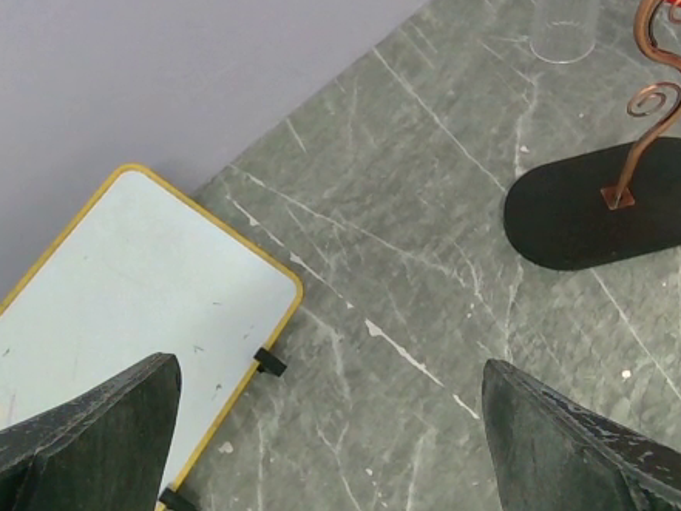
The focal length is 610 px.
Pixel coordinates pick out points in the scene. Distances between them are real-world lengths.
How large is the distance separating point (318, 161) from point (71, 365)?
1.152 feet

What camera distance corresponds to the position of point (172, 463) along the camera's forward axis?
0.51 metres

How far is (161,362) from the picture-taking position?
0.461ft

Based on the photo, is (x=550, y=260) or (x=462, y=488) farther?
(x=550, y=260)

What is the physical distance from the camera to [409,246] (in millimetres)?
627

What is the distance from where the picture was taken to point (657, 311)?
54.3cm

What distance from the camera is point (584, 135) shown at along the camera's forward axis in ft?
2.17

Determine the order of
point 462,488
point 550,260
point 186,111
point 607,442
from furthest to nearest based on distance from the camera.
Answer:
point 186,111 → point 550,260 → point 462,488 → point 607,442

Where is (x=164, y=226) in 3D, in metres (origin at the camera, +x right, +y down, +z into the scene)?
(-0.164, -0.027, 0.565)

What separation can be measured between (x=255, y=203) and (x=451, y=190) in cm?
21.9

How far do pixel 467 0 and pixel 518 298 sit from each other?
1.436 feet

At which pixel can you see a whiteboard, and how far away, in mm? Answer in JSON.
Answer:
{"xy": [99, 324], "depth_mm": 525}

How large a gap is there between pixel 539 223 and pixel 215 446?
0.38 metres

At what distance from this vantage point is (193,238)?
572 mm

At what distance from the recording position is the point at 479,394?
20.97 inches

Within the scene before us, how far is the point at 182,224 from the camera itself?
571 millimetres

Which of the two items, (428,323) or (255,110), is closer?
(428,323)

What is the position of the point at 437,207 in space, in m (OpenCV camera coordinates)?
(0.103, -0.050, 0.646)
